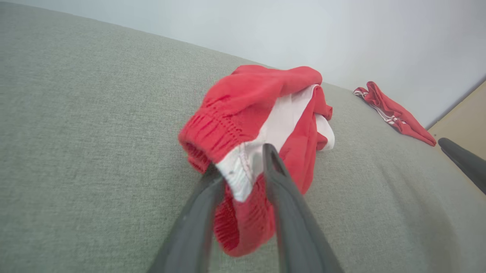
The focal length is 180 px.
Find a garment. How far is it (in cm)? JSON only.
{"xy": [397, 116], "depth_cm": 43.2}
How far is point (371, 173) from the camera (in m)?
0.253
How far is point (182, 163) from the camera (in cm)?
15.8
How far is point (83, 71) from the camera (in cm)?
18.7
